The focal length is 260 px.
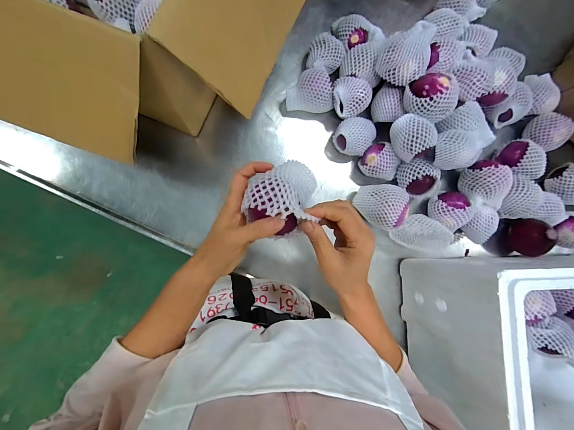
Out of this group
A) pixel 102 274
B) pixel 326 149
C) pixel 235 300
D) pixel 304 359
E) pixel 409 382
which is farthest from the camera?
pixel 102 274

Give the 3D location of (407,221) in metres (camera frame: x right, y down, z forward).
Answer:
(0.256, 0.013, 0.559)

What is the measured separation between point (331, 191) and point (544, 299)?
1.533ft

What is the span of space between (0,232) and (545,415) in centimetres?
208.1

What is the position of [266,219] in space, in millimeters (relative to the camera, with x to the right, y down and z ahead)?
(-21, 4, 269)

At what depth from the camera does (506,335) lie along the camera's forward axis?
342 millimetres

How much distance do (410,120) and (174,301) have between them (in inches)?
19.10

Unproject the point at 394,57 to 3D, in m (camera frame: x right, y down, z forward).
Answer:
(0.196, -0.289, 0.482)

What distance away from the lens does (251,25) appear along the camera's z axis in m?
0.355

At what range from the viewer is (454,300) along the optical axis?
0.426 metres

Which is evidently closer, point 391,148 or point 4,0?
point 4,0

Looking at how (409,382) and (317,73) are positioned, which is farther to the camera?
(317,73)

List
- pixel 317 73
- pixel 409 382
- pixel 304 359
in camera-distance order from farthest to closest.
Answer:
pixel 317 73 → pixel 409 382 → pixel 304 359

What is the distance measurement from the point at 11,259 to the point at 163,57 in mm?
1624

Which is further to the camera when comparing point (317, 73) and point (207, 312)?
point (317, 73)

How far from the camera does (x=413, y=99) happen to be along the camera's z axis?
489 mm

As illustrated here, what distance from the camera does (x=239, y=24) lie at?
1.129ft

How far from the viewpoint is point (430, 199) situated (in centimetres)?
56.8

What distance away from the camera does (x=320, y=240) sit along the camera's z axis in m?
0.275

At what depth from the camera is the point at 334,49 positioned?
53.6cm

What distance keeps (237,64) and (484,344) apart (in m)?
0.515

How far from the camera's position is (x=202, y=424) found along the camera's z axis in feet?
0.583

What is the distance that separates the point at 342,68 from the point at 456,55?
211mm
